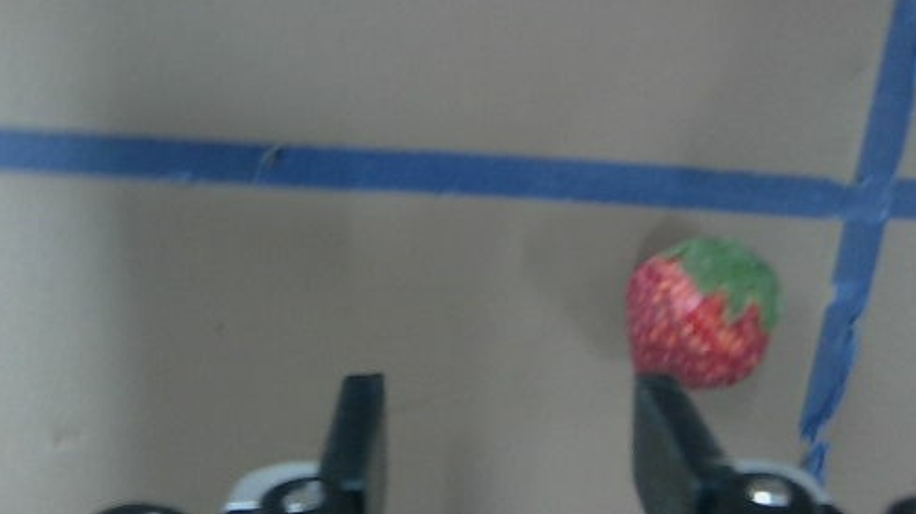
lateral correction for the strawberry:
right: 1.6 in
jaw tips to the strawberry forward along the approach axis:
1.1 in
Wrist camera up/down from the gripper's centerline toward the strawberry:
up
